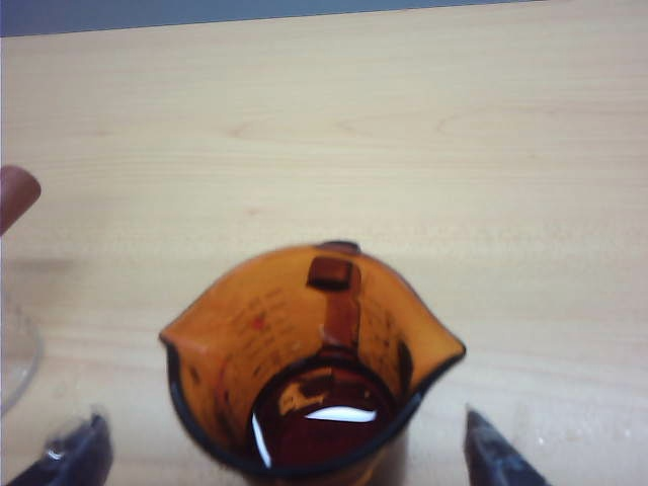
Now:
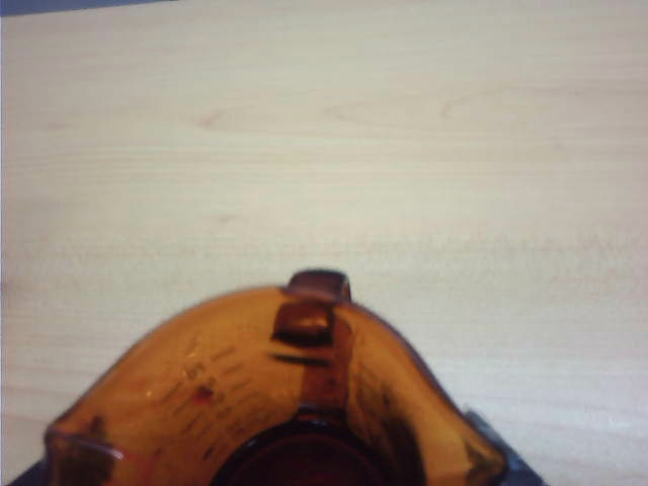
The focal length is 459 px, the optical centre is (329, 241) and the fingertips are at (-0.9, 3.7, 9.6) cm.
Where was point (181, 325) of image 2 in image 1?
[245, 269]
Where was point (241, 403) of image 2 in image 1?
[281, 335]
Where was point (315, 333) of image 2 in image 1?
[338, 279]
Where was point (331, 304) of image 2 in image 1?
[351, 255]
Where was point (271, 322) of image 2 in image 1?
[307, 271]
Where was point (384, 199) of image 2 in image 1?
[387, 198]
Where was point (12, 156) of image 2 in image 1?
[65, 158]
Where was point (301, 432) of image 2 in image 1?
[322, 366]
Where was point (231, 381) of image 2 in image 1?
[276, 315]
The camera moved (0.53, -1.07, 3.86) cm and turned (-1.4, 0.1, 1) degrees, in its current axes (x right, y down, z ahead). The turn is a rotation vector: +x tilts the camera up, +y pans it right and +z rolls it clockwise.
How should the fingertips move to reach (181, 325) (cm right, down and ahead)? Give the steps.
In image 1: (245, 269)
Lens distortion: small
With the camera's turn undone = (245, 269) rotated by (1.4, -0.1, -1) degrees = (245, 259)
Parallax in y = 259 - 325 = -66 px
Pixels from centre = 259 - 241 = 18 px
Depth = (focal length · move down - pixels from centre · move ahead) / parallax = (459 · (-1.07) - 18 · 3.86) / (-66) = (-491.13 - 69.48) / (-66) = -560.61 / (-66) = 8.5 cm
Right of the camera = (x - centre x) · depth / focal length = (181 - 329) · 8.5 / 459 = -2.7 cm
Down from the camera = (y - centre y) · depth / focal length = (325 - 241) · 8.5 / 459 = 1.6 cm
Offset = (right, down, depth) - fingertips = (-2.7, 1.6, 8.5) - (-0.9, 3.7, 9.6) = (-1.8, -2.1, -1.1) cm
Would closing now pinch that exact spot? no
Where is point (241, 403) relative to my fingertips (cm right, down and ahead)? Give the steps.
In image 1: (281, 335)
Lens distortion: small
With the camera's turn undone = (281, 335) rotated by (1.4, -0.1, -1) degrees = (282, 324)
Parallax in y = 324 - 403 = -79 px
Pixels from centre = 324 - 241 = 83 px
Depth = (focal length · move down - pixels from centre · move ahead) / parallax = (459 · (-1.07) - 83 · 3.86) / (-79) = (-491.13 - 320.38) / (-79) = -811.51 / (-79) = 10.3 cm
Right of the camera = (x - centre x) · depth / focal length = (241 - 329) · 10.3 / 459 = -2.0 cm
Down from the camera = (y - centre y) · depth / focal length = (403 - 241) · 10.3 / 459 = 3.6 cm
Offset = (right, down, depth) - fingertips = (-2.0, 3.6, 10.3) - (-0.9, 3.7, 9.6) = (-1.1, -0.1, 0.7) cm
Would closing now pinch that exact spot? maybe
